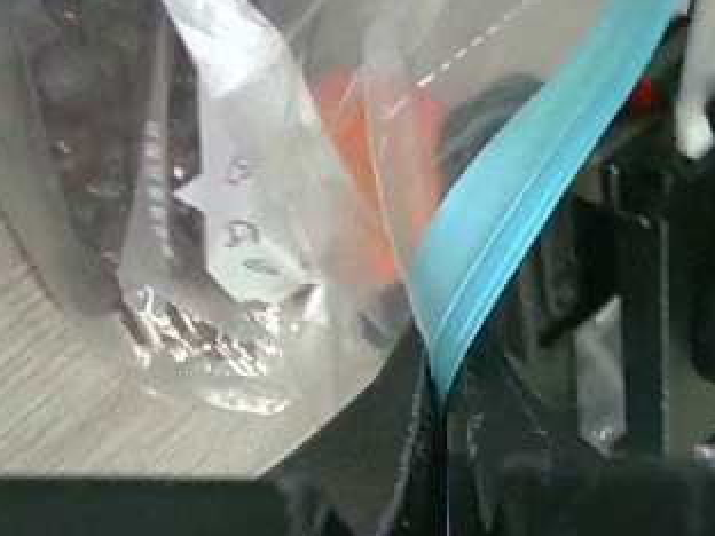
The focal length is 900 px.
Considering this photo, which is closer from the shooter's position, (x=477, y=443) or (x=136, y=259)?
(x=477, y=443)

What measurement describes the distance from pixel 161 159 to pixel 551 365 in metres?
0.170

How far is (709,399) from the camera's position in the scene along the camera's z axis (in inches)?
7.12

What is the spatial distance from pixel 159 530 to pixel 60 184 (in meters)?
0.270

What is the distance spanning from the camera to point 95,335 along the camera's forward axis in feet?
1.003

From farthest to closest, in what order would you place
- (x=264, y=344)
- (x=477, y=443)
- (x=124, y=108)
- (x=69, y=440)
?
1. (x=264, y=344)
2. (x=69, y=440)
3. (x=124, y=108)
4. (x=477, y=443)

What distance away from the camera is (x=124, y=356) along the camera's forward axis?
12.32 inches

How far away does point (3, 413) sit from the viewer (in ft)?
0.974

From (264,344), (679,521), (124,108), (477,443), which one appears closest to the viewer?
(679,521)

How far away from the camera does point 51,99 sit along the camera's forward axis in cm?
28.0

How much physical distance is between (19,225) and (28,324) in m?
0.032

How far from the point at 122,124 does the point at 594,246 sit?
0.176 metres

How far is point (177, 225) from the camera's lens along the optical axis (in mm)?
309

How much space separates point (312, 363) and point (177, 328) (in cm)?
5.5

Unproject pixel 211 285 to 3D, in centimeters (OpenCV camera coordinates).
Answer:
(-4.9, 0.5, 32.1)

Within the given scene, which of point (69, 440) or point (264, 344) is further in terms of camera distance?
point (264, 344)

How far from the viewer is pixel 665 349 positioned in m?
0.163

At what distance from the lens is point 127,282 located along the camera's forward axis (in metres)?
0.307

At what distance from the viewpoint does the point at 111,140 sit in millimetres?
291

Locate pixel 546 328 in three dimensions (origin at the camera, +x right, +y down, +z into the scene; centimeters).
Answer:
(3.6, 1.1, 16.8)

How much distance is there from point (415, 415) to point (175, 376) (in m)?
0.236

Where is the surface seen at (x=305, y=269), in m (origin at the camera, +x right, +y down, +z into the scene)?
(-0.018, 0.000, 0.334)

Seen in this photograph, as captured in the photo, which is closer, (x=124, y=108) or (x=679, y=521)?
(x=679, y=521)
